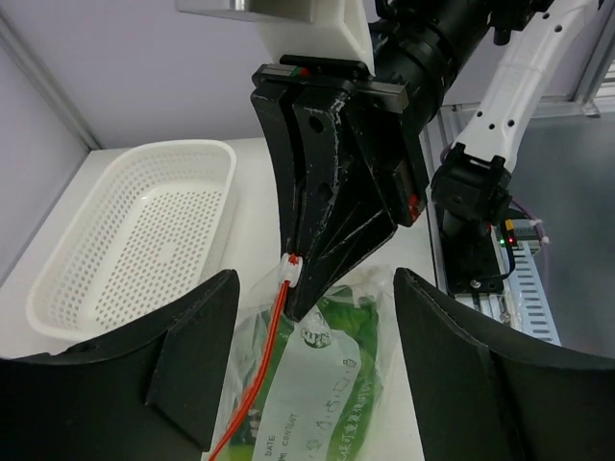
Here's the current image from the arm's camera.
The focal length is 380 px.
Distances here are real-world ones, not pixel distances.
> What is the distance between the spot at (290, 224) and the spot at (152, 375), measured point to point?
12.9 centimeters
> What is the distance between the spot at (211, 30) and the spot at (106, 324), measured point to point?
50.6 centimeters
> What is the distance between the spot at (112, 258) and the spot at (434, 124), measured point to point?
61.4 centimeters
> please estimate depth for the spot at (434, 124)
69.8 centimeters
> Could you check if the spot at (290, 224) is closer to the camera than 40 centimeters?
yes
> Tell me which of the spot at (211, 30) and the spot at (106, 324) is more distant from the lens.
the spot at (211, 30)
